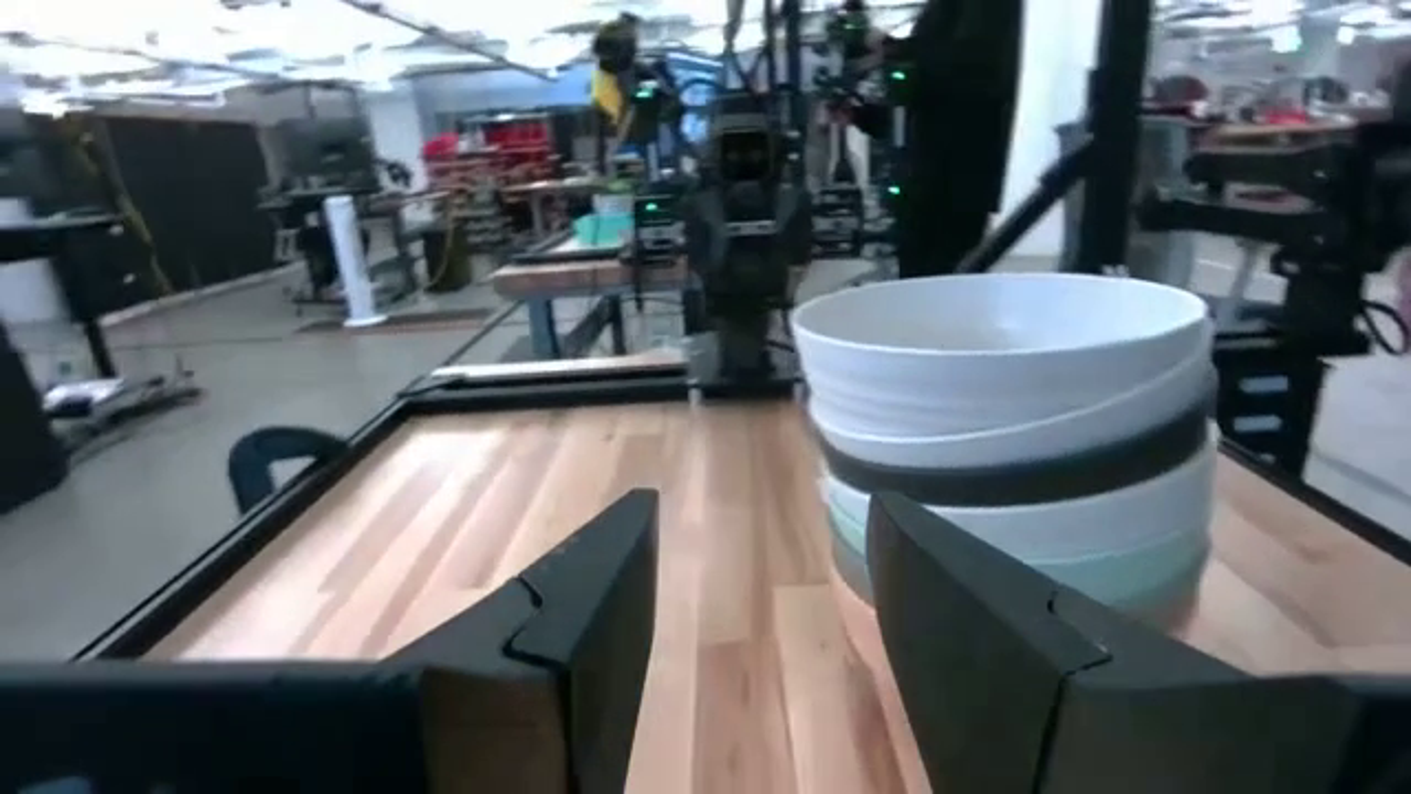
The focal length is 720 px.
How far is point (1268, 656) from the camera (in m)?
0.35
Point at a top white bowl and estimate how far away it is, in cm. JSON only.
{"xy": [922, 327], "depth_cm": 34.4}
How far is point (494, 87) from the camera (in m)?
4.82
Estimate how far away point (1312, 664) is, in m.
0.34
